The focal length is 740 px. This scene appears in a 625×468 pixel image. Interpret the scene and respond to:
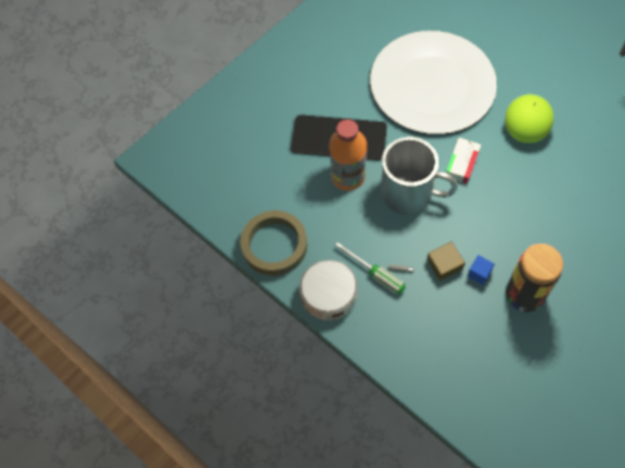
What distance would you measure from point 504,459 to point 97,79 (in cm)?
168.1

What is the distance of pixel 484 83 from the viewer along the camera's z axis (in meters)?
1.24

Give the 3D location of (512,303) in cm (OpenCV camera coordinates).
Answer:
(29.5, 10.2, 106.9)

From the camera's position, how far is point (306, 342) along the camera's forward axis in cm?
182.1

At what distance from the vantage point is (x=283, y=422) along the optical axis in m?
1.74

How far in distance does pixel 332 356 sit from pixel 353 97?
0.76m

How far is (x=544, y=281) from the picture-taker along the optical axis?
968 millimetres

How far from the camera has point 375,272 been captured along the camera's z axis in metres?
1.10

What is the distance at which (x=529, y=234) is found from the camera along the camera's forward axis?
1.13 meters

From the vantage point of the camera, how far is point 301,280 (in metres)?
1.08

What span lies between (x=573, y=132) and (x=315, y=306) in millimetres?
534

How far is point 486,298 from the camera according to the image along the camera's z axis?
1.09 meters

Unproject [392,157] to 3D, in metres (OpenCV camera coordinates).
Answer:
(0.124, -0.119, 1.135)
